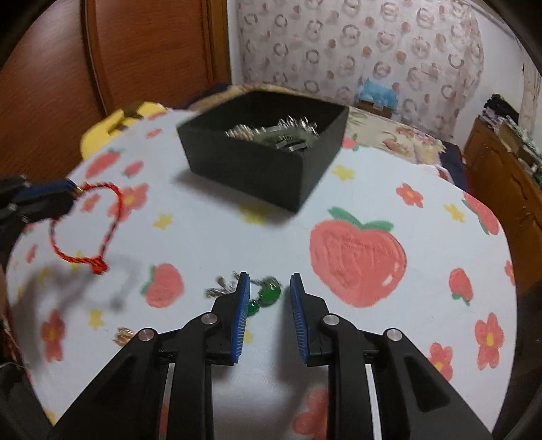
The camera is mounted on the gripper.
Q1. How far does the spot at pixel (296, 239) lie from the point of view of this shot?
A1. 6.0in.

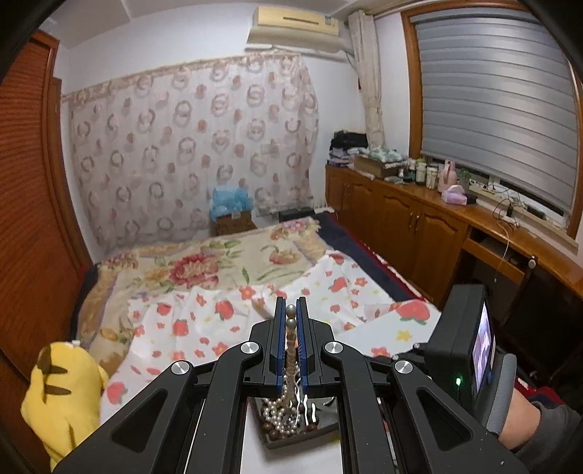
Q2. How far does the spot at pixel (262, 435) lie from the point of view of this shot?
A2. 8.2in.

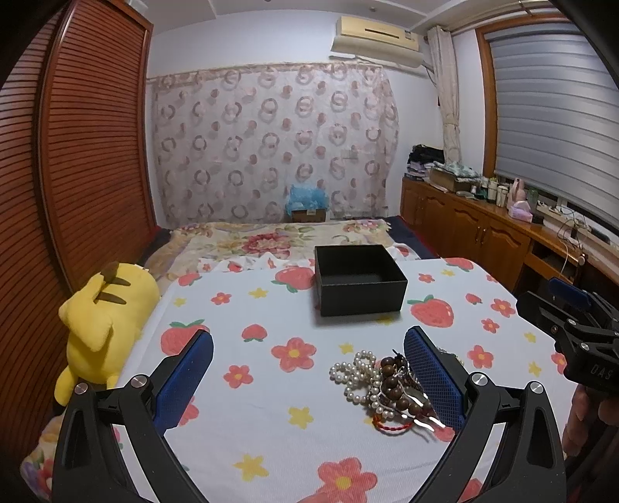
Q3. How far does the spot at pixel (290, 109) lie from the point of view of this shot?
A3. 69.7in.

